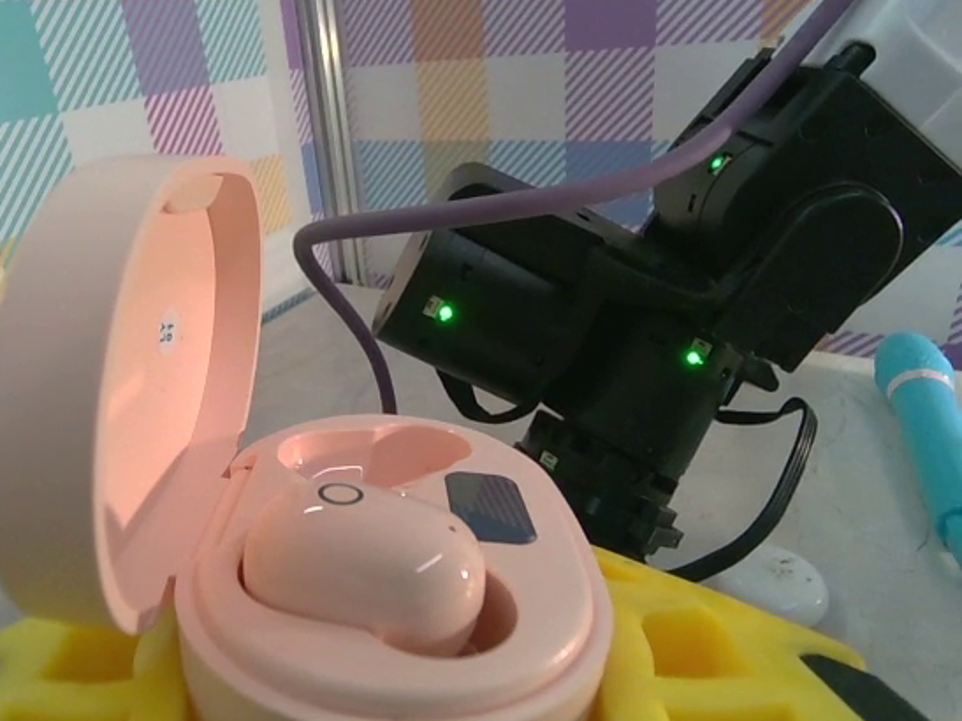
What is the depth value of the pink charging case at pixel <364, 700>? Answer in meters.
0.05 m
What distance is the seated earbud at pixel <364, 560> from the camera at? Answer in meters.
0.06 m
